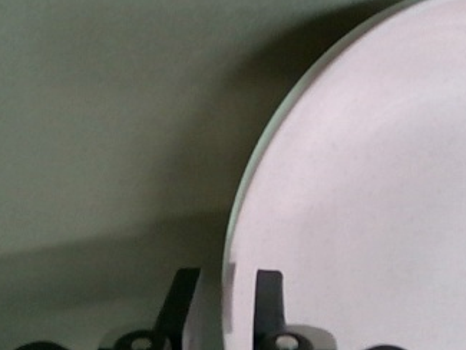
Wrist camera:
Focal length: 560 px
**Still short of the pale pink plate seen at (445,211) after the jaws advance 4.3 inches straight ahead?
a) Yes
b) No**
b

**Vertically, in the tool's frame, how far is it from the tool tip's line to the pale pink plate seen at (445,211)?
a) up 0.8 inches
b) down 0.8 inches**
a

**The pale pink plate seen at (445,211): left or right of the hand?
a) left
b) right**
b

